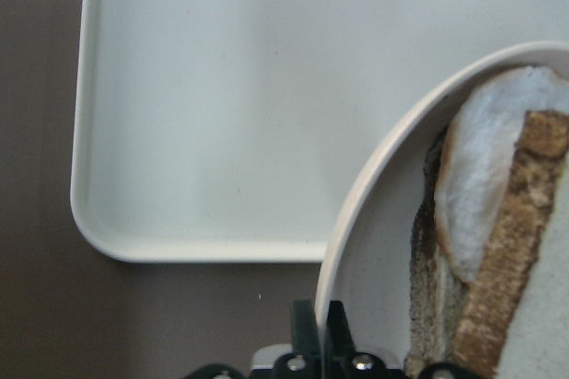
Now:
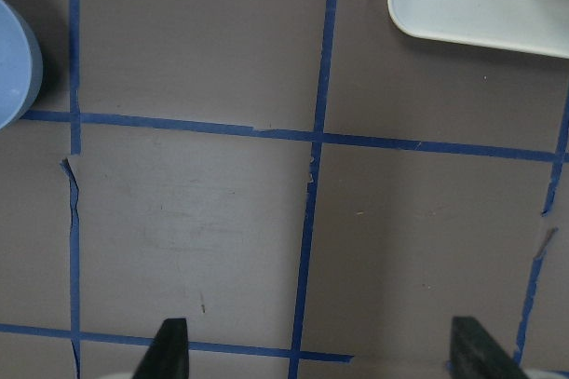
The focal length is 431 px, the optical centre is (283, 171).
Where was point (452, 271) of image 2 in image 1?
out of view
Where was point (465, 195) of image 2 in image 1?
out of view
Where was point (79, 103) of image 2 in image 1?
out of view
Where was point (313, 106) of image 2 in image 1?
out of view
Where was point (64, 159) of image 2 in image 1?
out of view
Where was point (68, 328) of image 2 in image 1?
out of view
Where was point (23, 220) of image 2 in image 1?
out of view
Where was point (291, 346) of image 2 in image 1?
out of view
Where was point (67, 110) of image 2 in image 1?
out of view
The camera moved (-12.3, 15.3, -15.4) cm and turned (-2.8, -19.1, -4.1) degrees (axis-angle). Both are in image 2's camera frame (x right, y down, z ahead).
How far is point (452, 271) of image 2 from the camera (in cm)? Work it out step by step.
In image 1: out of view, so can't triangulate
Estimated depth ≈ 44.9 cm
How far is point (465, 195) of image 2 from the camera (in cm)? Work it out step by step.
In image 1: out of view, so can't triangulate
Estimated depth ≈ 43.4 cm
